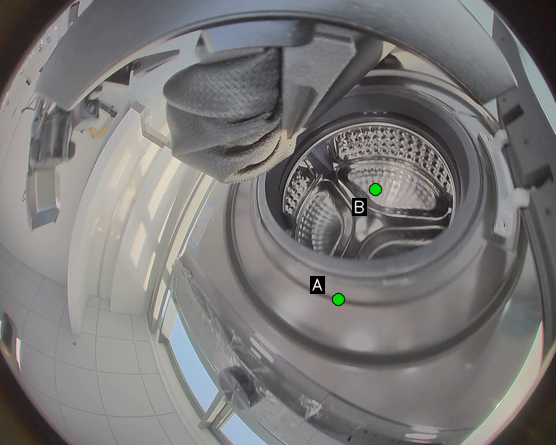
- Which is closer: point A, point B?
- Point A.
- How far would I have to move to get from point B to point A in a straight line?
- 16.3 in.
